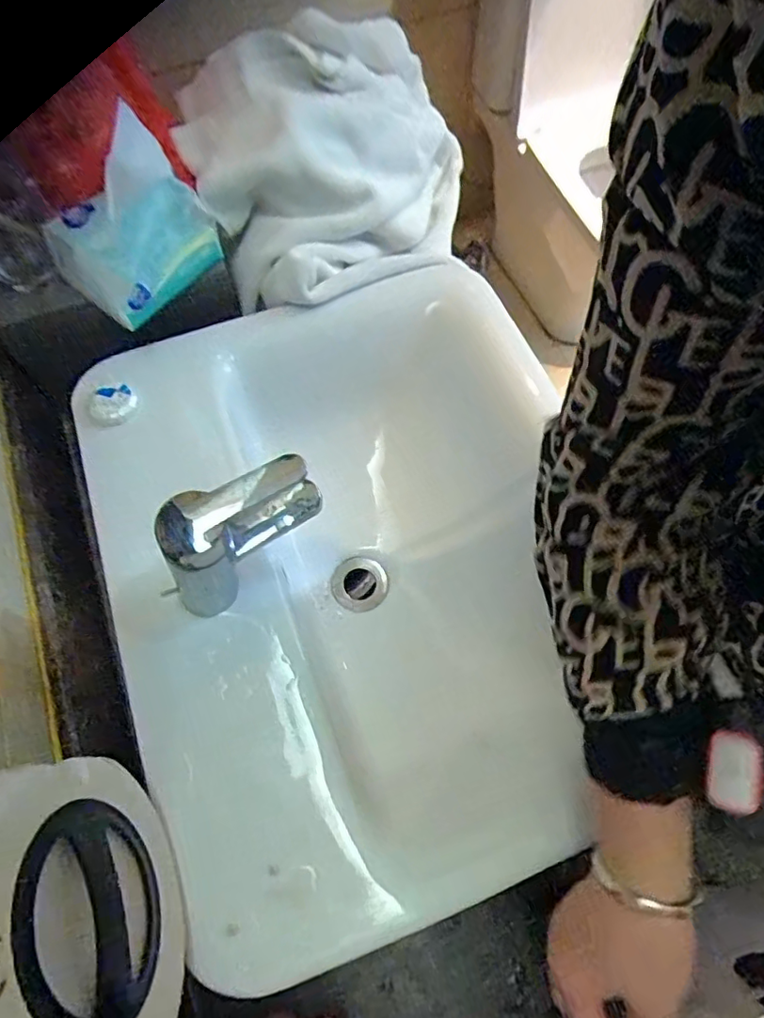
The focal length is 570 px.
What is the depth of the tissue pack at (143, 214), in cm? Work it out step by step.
Opposite edges: (113, 127), (221, 257)
True size ≈ 14.7 cm
Size in pixels = √((221 - 113)² + (257 - 127)²) = 169 px
Depth = focal length × true size / size in pixels = 570 × 14.7 / 169 = 49.6 cm
